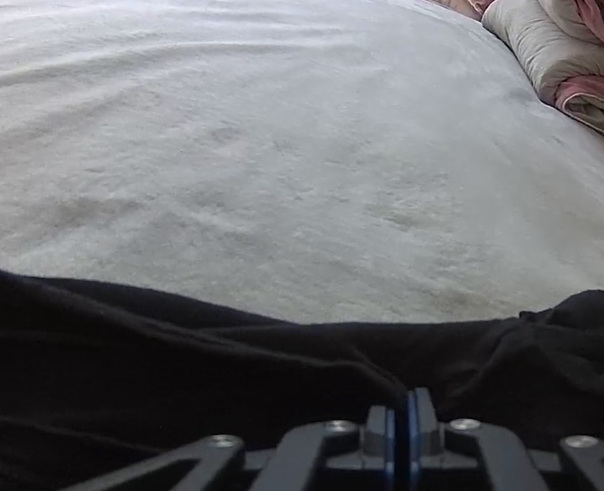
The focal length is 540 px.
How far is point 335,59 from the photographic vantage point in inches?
18.91

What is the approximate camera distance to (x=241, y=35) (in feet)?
1.479

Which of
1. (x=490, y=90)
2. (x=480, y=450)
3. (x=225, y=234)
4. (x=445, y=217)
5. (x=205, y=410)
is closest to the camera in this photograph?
(x=480, y=450)

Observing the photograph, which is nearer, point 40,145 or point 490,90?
point 40,145

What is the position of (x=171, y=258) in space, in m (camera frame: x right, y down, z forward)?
(-0.048, 0.004, 0.195)

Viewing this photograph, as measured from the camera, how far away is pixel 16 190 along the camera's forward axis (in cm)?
19.9

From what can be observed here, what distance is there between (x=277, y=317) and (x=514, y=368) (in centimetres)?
8.3

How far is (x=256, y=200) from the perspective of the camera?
24.3 centimetres

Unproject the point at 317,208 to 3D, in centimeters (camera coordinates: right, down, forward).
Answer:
(0.7, -1.7, 25.4)

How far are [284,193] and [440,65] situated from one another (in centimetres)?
43.1

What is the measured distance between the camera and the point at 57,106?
261mm

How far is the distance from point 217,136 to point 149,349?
0.162 metres

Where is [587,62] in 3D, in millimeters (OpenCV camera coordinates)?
(386, -263, 640)

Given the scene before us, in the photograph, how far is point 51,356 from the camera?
139 millimetres

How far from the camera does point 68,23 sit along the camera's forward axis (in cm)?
36.9

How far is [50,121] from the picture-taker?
0.250 meters

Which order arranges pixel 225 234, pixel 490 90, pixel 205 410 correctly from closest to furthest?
pixel 205 410 < pixel 225 234 < pixel 490 90

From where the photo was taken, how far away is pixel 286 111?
33.8cm

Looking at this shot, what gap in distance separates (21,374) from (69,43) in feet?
0.927

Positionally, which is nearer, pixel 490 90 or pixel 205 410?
pixel 205 410

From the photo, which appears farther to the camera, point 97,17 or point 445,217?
point 97,17

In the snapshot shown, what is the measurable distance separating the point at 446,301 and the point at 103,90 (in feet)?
0.731

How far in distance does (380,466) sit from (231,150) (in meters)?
0.210
